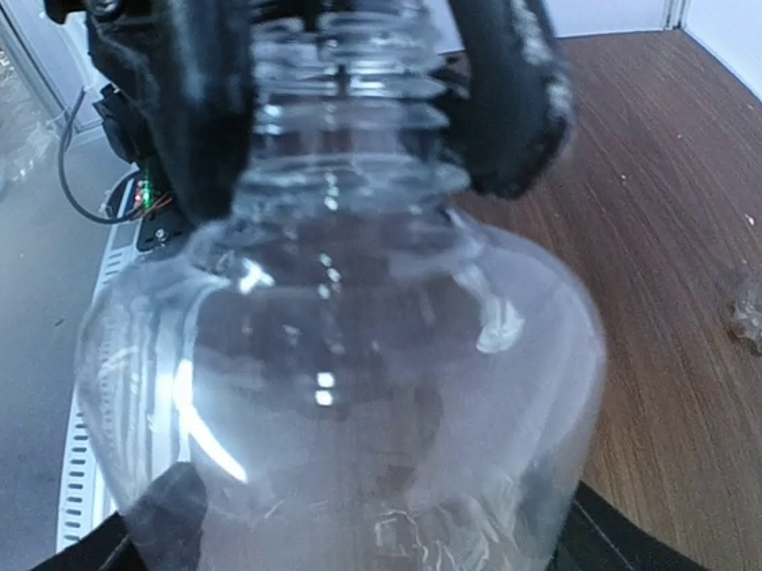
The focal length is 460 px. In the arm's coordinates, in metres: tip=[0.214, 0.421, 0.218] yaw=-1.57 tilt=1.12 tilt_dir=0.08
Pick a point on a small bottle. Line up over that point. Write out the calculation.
Small bottle: pixel (747, 324)
Where the gripper would land: (417, 537)
Offset right in the picture ≈ 0.283 m
Offset up in the picture ≈ 0.106 m
Picture right, in the arm's axes = (cos(yaw), sin(yaw)) = (cos(-1.57), sin(-1.57)) = (0.001, -1.000)
Picture up, in the arm's axes = (-sin(yaw), cos(yaw)) = (1.000, 0.001)
Move = offset right × picture right + offset up × picture up = 0.283 × (0.001, -1.000) + 0.106 × (1.000, 0.001) = (0.106, -0.283) m
Goal = tip + move = (0.214, 0.421) + (0.106, -0.283) = (0.320, 0.138) m
Distance to move = √(0.106² + (-0.283)²) = 0.302 m
Lined up before the move (within 0.02 m)? 0.302 ≥ 0.02, so no
